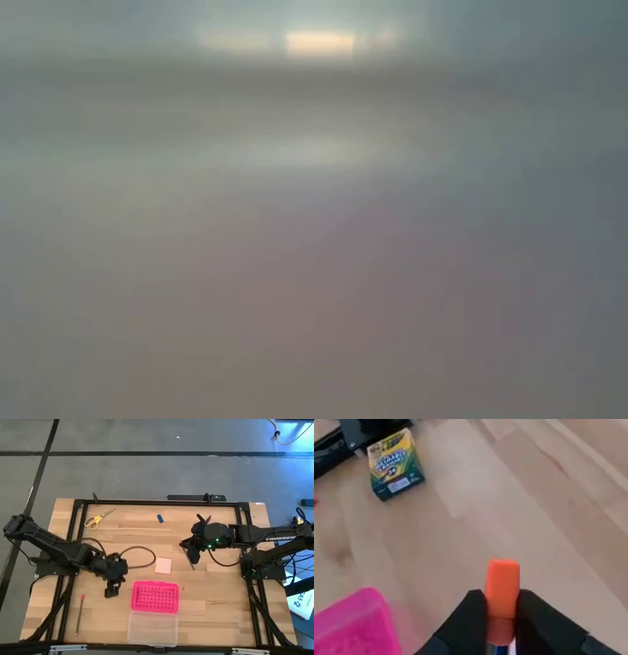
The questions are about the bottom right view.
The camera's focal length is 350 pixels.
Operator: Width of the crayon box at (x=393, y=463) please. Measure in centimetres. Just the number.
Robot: 7.6
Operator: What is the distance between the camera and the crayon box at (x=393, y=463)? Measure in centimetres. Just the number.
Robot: 48.9
